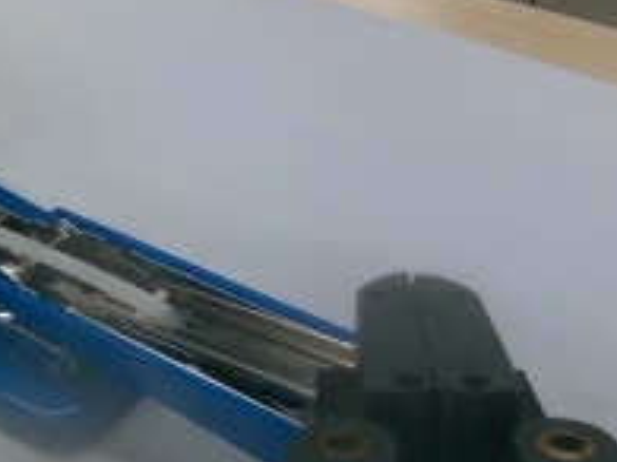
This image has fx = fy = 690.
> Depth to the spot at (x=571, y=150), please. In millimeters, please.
Estimated at 236 millimeters.
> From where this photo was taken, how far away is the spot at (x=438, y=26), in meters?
About 0.355 meters from the camera.
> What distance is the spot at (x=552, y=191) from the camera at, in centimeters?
It's roughly 21.8 centimeters from the lens.
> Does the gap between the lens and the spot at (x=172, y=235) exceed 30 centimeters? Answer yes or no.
no
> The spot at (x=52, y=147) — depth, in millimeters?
About 235 millimeters.
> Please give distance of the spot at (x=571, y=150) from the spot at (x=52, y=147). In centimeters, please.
The distance is about 17.5 centimeters.
